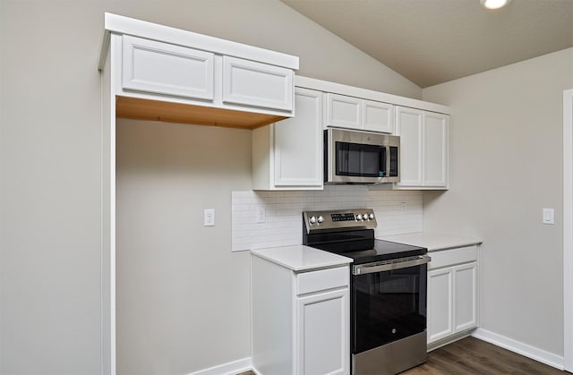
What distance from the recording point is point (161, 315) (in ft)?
7.57

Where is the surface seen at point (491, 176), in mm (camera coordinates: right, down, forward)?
(1786, -93, 3074)

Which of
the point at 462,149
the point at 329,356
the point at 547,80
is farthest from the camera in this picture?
the point at 462,149

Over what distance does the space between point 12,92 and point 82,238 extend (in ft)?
2.81

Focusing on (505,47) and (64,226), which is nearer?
(64,226)

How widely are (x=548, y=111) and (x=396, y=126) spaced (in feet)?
3.68

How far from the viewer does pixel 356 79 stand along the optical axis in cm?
318

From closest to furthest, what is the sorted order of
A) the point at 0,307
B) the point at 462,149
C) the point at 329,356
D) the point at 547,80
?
the point at 0,307 → the point at 329,356 → the point at 547,80 → the point at 462,149

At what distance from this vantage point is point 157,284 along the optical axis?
2291mm

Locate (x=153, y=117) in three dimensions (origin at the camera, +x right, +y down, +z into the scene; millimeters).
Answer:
(-834, -438, 2217)

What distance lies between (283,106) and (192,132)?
72 cm

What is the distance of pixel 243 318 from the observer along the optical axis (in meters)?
2.61

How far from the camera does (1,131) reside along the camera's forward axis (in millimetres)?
1840

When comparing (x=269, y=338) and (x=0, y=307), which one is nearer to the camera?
(x=0, y=307)

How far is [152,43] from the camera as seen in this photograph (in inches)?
65.8

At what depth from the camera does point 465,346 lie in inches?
117

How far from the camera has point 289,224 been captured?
2.77 metres

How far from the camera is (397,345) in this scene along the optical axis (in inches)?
99.5

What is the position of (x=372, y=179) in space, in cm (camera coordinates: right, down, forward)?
(67, -6, 279)

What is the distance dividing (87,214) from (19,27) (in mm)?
1054

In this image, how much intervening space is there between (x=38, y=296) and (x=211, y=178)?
3.91 ft

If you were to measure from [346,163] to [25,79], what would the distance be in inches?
79.7
